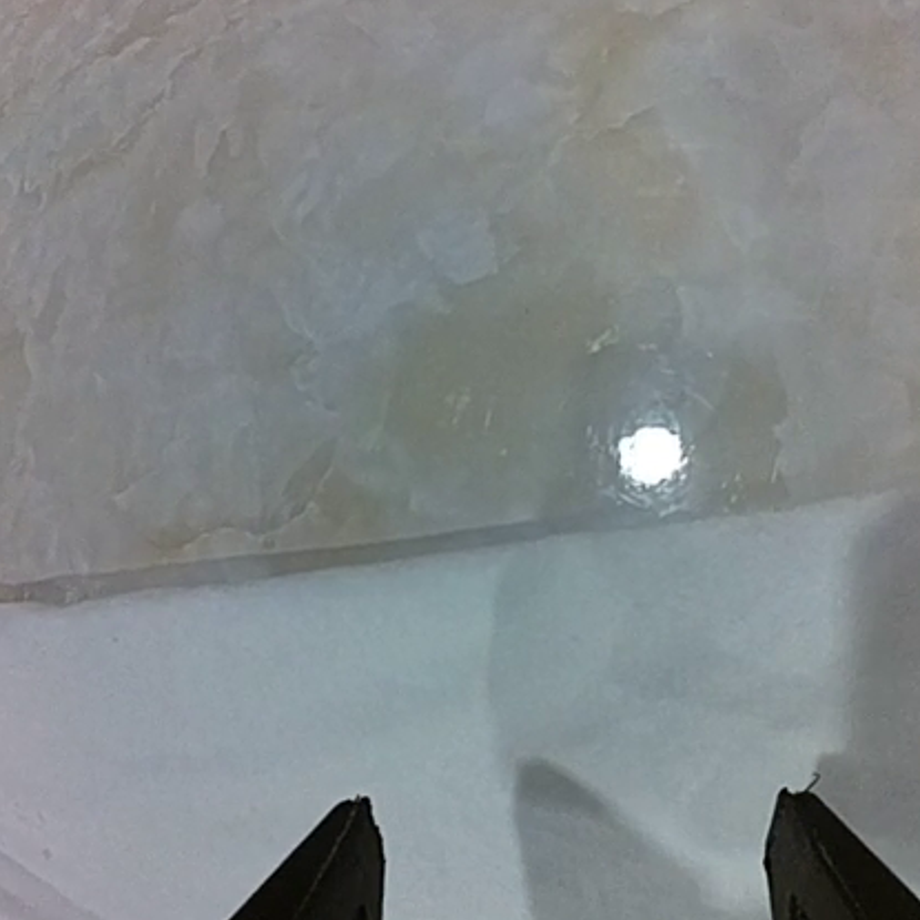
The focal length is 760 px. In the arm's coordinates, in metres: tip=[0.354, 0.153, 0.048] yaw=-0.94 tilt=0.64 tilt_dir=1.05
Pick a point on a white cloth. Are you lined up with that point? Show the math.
White cloth: pixel (575, 719)
Where the gripper would land, going straight down: (636, 766)
Gap right in the picture ~ -0.011 m
Gap up in the picture ~ 0.008 m
Picture right, in the arm's axes = (cos(yaw), sin(yaw)) = (cos(-0.94), sin(-0.94)) = (0.590, -0.808)
Picture up, in the arm's axes = (-sin(yaw), cos(yaw)) = (0.808, 0.590)
Move = gap right * picture right + gap up * picture up = -0.011 * (0.590, -0.808) + 0.008 * (0.808, 0.590) = (0.000, 0.014) m
Target = tip + move = (0.354, 0.153) + (0.000, 0.014) = (0.354, 0.167) m
Length of the move = sqrt(0.000**2 + 0.014**2) = 0.014 m
Lined up (within 0.02 m)? 0.014 < 0.02, so yes
